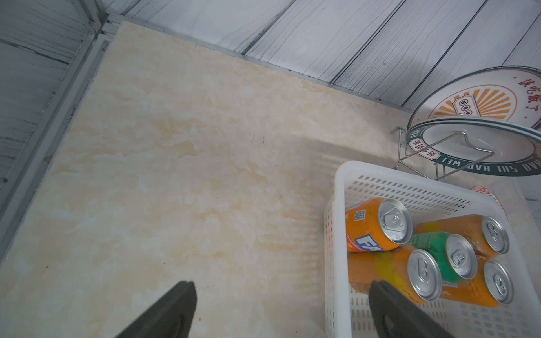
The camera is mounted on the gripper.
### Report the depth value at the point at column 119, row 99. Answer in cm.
about 30.0cm

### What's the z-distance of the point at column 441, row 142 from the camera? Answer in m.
about 0.366m

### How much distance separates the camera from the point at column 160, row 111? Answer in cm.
about 31.4cm

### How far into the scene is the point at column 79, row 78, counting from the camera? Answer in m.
about 0.302m

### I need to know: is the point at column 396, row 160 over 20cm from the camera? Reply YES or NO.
YES

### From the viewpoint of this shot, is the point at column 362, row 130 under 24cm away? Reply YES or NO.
NO

